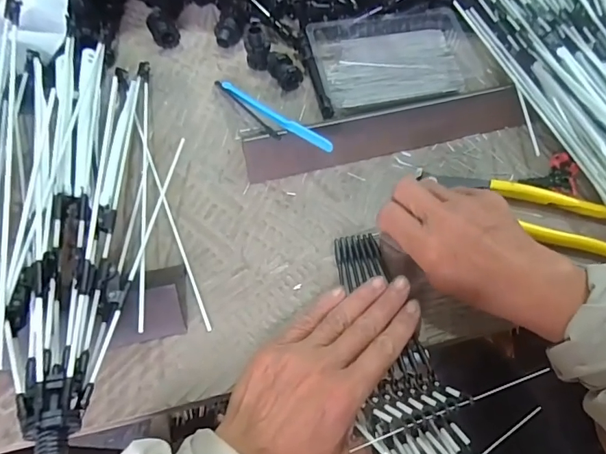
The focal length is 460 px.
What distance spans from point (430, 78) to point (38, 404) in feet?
1.24

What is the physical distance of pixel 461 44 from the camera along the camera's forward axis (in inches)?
17.57

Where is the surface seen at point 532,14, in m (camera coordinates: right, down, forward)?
(0.219, -0.203, 0.410)

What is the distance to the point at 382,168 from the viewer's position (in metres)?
0.38

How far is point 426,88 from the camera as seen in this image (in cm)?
41.3

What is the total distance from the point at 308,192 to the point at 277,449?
7.51 inches

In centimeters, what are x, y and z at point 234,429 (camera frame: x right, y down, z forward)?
(-3.8, 11.6, 27.4)

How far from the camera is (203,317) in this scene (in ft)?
1.07

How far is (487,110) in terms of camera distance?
0.40 metres

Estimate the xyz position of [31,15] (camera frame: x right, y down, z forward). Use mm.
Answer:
(-228, -181, 429)

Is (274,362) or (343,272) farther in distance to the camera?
(343,272)

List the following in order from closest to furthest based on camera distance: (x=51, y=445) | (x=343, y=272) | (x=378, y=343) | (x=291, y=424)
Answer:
(x=51, y=445) → (x=291, y=424) → (x=378, y=343) → (x=343, y=272)

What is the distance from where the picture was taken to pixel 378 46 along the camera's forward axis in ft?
1.47

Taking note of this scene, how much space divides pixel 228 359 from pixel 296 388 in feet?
0.20

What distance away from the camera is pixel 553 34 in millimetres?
395

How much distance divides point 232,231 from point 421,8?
0.942 feet

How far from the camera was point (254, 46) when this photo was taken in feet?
1.41

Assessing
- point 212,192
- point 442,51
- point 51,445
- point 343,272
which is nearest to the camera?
point 51,445

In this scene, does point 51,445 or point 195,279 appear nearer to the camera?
point 51,445

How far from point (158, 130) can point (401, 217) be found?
0.754 ft

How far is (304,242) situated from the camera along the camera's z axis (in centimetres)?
35.3

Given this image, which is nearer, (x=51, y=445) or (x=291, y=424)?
(x=51, y=445)

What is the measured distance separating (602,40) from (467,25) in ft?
0.40
